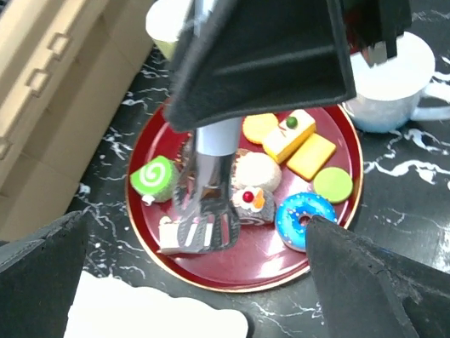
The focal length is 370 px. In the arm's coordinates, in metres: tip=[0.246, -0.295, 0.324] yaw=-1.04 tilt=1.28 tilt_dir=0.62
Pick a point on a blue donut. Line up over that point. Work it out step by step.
Blue donut: pixel (306, 203)
Going straight down, the gripper lands at: (271, 286)
Offset right in the image ≈ 0.048 m
Offset up in the image ≈ 0.087 m
Image right, in the arm's axes = (cos(yaw), sin(yaw)) = (cos(-1.04), sin(-1.04)) = (0.506, -0.862)
Image up, in the arm's axes = (-sin(yaw), cos(yaw)) = (0.862, 0.506)
Move = offset right × image right + offset up × image up = 0.048 × (0.506, -0.862) + 0.087 × (0.862, 0.506) = (0.099, 0.003) m
New position = tip + move = (0.246, -0.295) + (0.099, 0.003) = (0.345, -0.292) m
Length of the move = √(0.099² + 0.003²) = 0.099 m
Already lined up (within 0.02 m)? 0.099 ≥ 0.02, so no
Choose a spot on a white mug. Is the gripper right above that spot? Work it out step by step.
White mug: pixel (394, 83)
Going straight down, the gripper lands at: (271, 286)
Offset right in the image ≈ 0.149 m
Offset up in the image ≈ 0.193 m
Image right, in the arm's axes = (cos(yaw), sin(yaw)) = (cos(-1.04), sin(-1.04)) = (0.506, -0.862)
Image up, in the arm's axes = (-sin(yaw), cos(yaw)) = (0.862, 0.506)
Move = offset right × image right + offset up × image up = 0.149 × (0.506, -0.862) + 0.193 × (0.862, 0.506) = (0.242, -0.031) m
New position = tip + move = (0.246, -0.295) + (0.242, -0.031) = (0.488, -0.326) m
Length of the move = √(0.242² + (-0.031)²) = 0.244 m
Lined up (within 0.02 m)? 0.244 ≥ 0.02, so no
